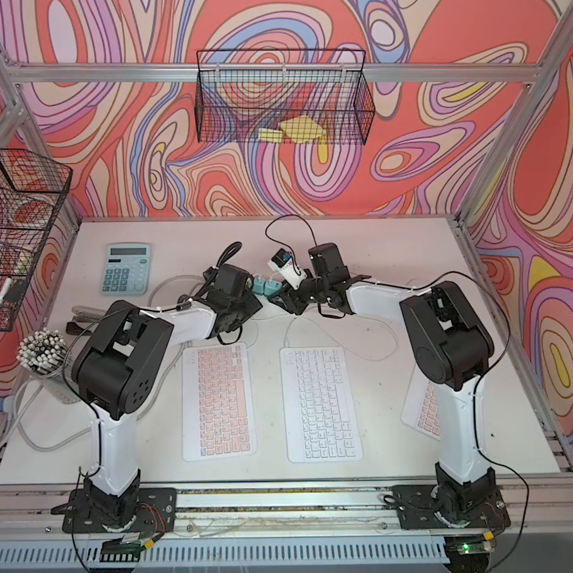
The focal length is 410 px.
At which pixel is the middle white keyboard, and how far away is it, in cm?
(320, 413), 86.4 cm
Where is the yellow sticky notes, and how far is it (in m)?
(303, 128), 0.926 m
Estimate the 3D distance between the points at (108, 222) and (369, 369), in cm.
86.3
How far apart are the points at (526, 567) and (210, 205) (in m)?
1.060
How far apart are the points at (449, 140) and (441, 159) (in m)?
0.062
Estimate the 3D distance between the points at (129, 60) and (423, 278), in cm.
90.6
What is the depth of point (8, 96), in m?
0.931
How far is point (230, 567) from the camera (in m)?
0.702
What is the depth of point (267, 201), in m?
1.233
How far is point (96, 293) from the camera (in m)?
1.061
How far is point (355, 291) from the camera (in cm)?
75.2
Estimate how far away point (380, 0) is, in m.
0.833
